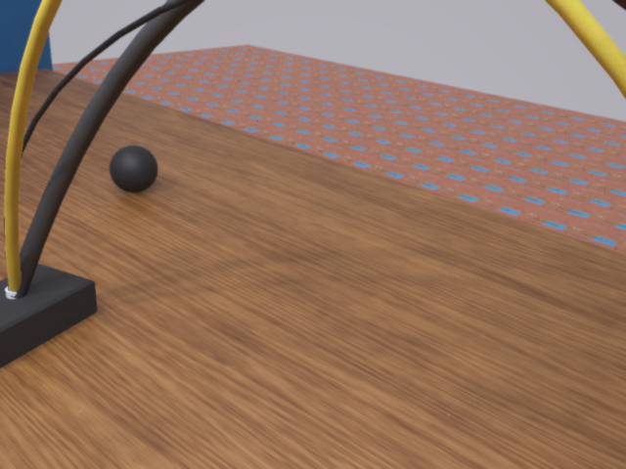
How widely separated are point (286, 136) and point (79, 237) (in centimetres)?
325.1

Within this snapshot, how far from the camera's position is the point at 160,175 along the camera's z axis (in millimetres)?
851

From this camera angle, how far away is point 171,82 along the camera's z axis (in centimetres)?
505.5

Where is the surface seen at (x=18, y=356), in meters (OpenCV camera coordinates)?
(-0.194, 0.080, 0.487)

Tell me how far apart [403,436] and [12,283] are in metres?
0.278

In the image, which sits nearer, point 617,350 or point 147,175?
point 617,350

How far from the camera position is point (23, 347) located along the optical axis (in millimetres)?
490

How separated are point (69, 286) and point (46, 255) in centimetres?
12.9

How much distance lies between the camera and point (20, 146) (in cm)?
42.9

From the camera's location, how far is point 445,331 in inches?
21.43

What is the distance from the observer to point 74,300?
52.3 centimetres

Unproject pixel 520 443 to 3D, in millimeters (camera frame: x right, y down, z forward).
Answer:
(120, 121, 428)

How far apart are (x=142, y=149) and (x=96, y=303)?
273mm

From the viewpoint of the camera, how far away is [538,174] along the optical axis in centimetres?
344.0

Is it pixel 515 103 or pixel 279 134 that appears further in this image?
pixel 515 103

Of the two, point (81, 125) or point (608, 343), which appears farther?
point (608, 343)

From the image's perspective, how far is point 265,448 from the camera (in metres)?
0.415
